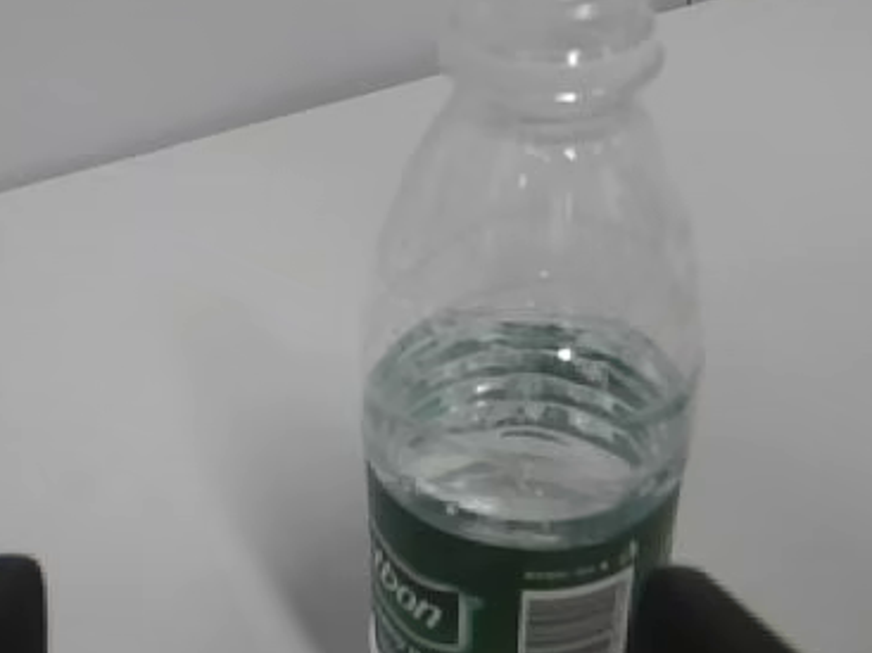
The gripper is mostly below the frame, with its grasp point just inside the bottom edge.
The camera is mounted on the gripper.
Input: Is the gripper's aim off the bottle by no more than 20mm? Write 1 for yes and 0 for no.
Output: 0
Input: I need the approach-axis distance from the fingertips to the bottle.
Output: 82mm
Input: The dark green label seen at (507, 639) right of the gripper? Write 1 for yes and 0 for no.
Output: 1
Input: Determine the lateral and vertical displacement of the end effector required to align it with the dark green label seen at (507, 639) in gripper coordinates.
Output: 29mm right, then 54mm down
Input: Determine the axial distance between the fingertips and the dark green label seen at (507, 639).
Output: 74mm
